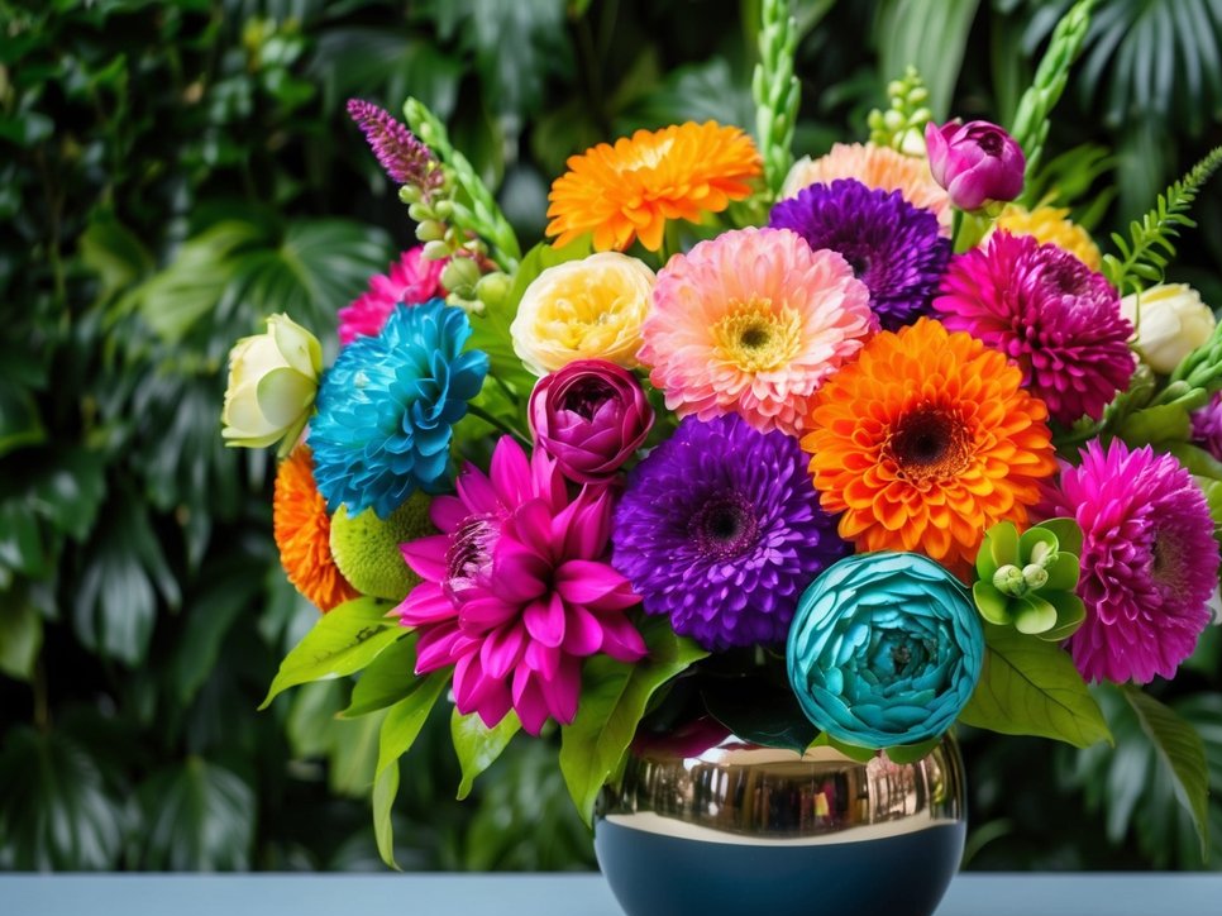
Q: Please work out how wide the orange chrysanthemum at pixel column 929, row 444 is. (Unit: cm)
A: approx. 10.4 centimetres
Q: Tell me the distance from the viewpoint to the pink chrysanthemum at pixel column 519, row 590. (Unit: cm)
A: approx. 99.4 centimetres
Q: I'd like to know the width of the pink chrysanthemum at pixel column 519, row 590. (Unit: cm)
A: approx. 10.0 centimetres
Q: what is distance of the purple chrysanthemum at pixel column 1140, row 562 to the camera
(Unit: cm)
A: approx. 98.7 centimetres
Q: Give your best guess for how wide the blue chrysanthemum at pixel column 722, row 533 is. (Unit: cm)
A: approx. 9.6 centimetres
